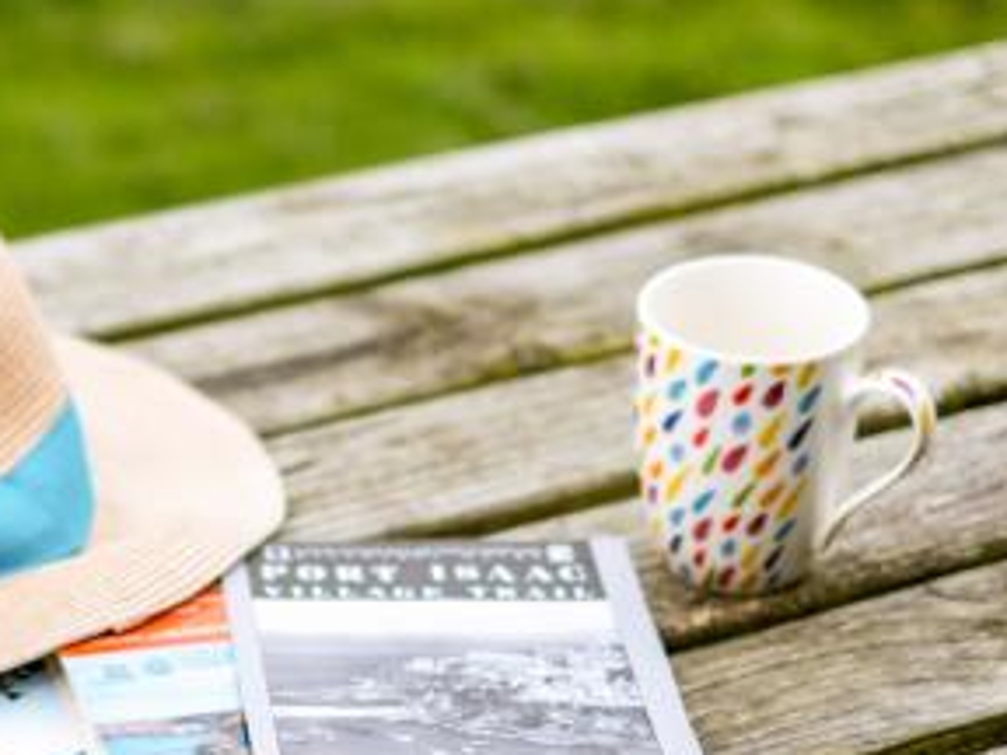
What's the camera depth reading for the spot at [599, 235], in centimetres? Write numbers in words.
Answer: one hundred eighty-eight centimetres
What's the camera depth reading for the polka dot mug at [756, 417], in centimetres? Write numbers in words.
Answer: one hundred fifty-seven centimetres
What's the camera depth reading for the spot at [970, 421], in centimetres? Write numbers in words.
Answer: one hundred seventy-three centimetres
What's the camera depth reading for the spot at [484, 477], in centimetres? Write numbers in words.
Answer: one hundred sixty-nine centimetres
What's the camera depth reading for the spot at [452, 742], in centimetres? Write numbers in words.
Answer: one hundred fifty centimetres
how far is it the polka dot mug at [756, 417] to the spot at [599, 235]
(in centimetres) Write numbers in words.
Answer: thirty-three centimetres
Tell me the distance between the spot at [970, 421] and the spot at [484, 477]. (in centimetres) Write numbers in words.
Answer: twenty centimetres
